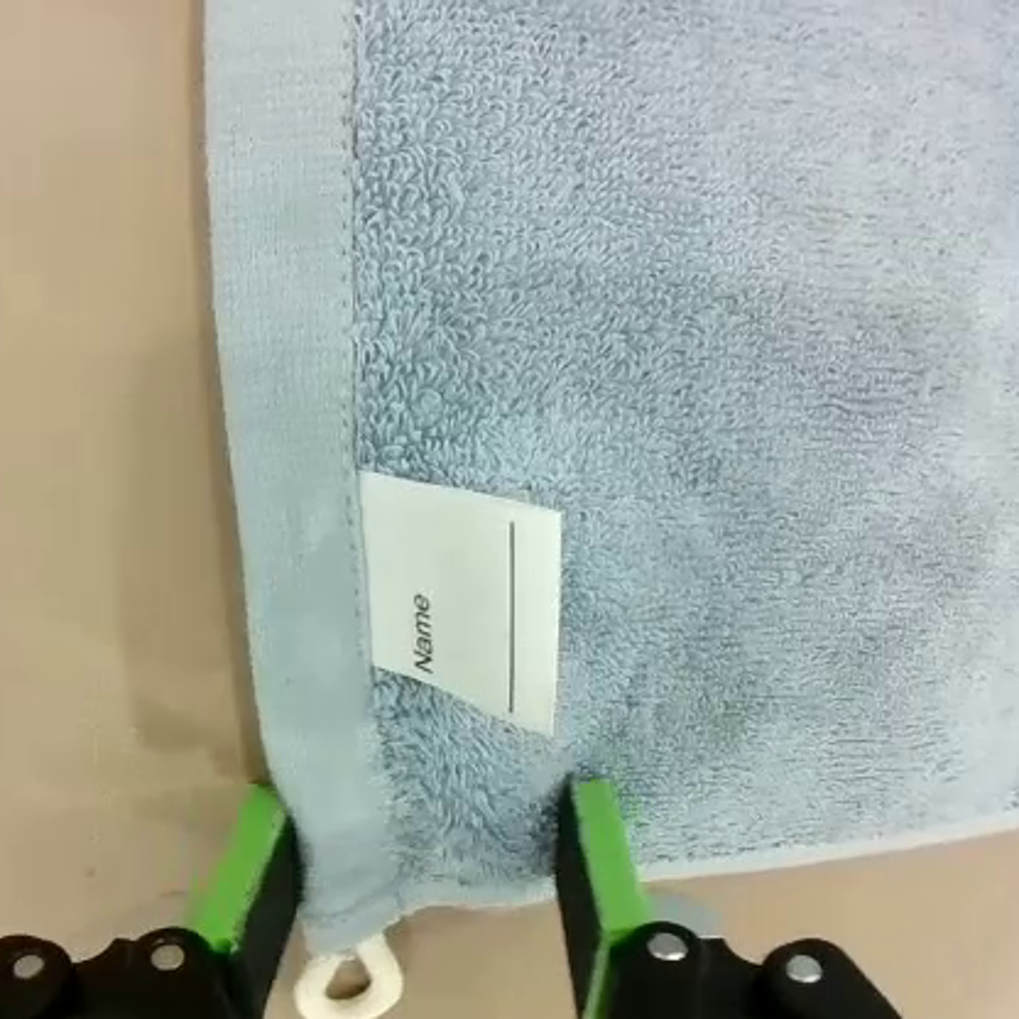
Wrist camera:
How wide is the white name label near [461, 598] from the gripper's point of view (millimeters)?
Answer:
Measured across, the white name label near [461, 598] comes to 28 millimeters.
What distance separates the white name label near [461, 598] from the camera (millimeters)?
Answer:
In this image, the depth of the white name label near [461, 598] is roughly 131 millimeters.
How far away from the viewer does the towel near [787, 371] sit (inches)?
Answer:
The camera sees the towel near [787, 371] at a depth of 4.8 inches.
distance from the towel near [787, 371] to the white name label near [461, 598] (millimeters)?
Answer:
The towel near [787, 371] and the white name label near [461, 598] are 60 millimeters apart.
